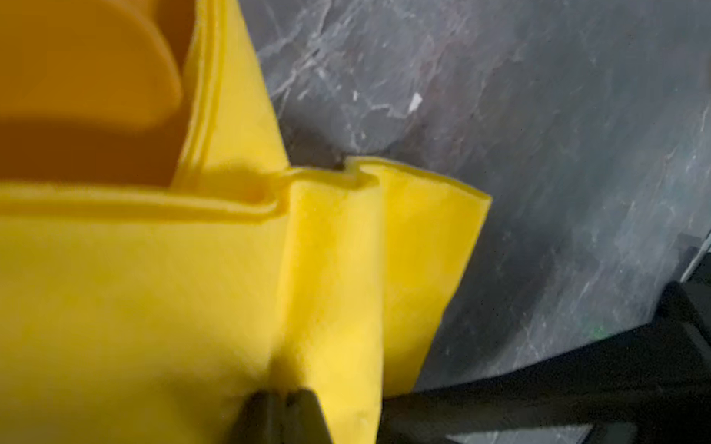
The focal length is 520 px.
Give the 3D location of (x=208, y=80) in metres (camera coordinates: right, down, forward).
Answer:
(-0.021, -0.019, 0.069)

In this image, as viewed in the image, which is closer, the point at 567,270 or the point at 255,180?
the point at 255,180

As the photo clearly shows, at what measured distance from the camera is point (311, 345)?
0.330ft

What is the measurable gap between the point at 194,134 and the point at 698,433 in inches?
5.04

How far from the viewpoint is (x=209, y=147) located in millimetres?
72

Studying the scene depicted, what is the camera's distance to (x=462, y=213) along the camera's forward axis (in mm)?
133

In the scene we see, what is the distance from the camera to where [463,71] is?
0.130 metres

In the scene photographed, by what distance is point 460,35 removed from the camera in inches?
4.88

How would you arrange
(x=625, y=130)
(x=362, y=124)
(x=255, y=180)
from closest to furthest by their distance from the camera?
(x=255, y=180) → (x=362, y=124) → (x=625, y=130)

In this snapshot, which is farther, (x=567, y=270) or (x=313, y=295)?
(x=567, y=270)

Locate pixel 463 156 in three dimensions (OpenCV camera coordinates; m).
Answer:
(0.027, -0.017, 0.141)

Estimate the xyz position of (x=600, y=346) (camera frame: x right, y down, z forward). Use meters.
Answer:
(0.058, 0.026, 0.143)

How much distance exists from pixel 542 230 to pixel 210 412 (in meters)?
0.137

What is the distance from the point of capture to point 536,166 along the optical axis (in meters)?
0.173

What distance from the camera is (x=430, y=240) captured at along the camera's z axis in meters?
0.129

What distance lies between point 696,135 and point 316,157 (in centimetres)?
25.8

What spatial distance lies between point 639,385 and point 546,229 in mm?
67

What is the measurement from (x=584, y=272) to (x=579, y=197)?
1.55 inches

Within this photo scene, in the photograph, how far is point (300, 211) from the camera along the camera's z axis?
3.59 inches

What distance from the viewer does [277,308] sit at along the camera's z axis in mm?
93

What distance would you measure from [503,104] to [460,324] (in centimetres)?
6.3

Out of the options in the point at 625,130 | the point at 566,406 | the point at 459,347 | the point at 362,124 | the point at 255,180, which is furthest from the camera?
the point at 625,130

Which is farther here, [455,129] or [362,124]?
[455,129]
